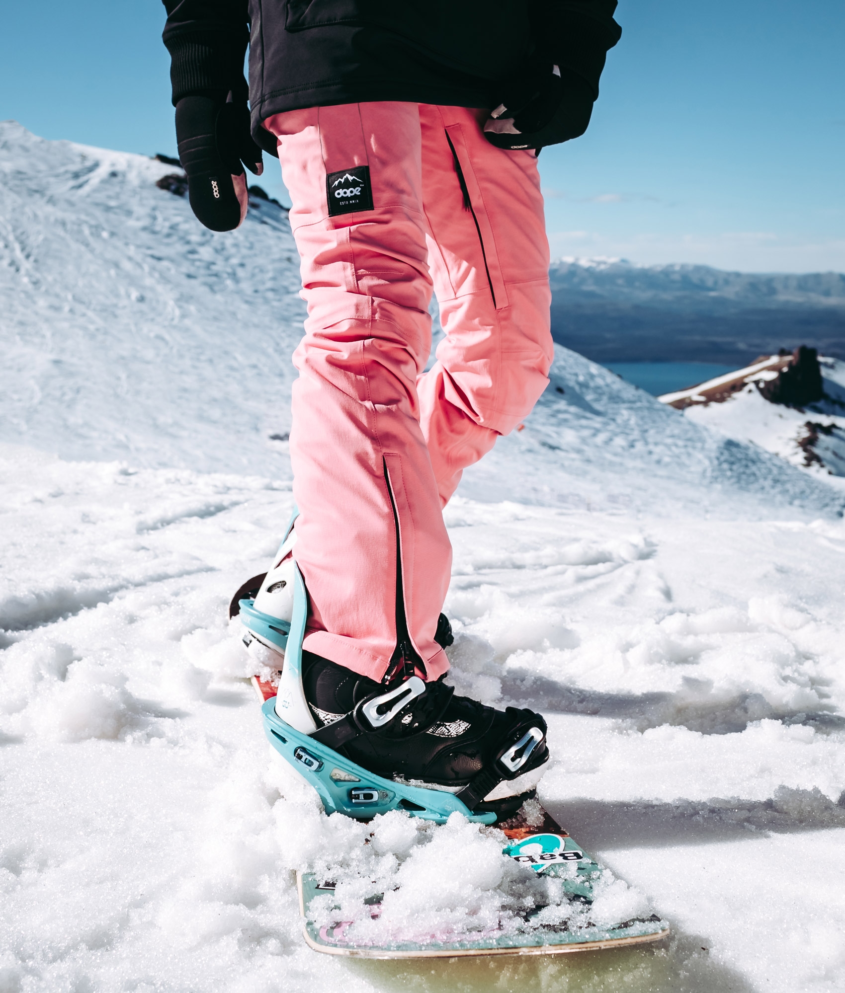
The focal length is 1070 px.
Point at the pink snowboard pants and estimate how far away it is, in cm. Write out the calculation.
Pixel: (387, 348)
Edges: (372, 674), (427, 106)
Size in pixels = √((427 - 372)² + (674 - 106)²) = 571 px
Physical size ≈ 64.9 cm
Distance from the camera = focal length × physical size / size in pixels = 1070 × 64.9 / 571 = 121.6 cm
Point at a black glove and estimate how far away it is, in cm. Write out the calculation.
Pixel: (216, 159)
Edges: (208, 96), (226, 230)
Size in pixels = √((226 - 208)² + (230 - 96)²) = 135 px
Physical size ≈ 17.3 cm
Distance from the camera = focal length × physical size / size in pixels = 1070 × 17.3 / 135 = 137.1 cm
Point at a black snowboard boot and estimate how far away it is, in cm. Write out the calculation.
Pixel: (427, 735)
Edges: (302, 685), (537, 777)
Size in pixels = √((537 - 302)² + (777 - 685)²) = 252 px
Physical size ≈ 28.3 cm
Distance from the camera = focal length × physical size / size in pixels = 1070 × 28.3 / 252 = 120.2 cm
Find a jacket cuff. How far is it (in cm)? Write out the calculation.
Pixel: (206, 63)
Edges: (170, 56), (242, 70)
Size in pixels = √((242 - 170)² + (70 - 56)²) = 73 px
Physical size ≈ 9.3 cm
Distance from the camera = focal length × physical size / size in pixels = 1070 × 9.3 / 73 = 136.3 cm
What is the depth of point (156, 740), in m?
1.346
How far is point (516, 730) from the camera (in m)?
1.213
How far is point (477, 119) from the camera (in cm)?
137.8
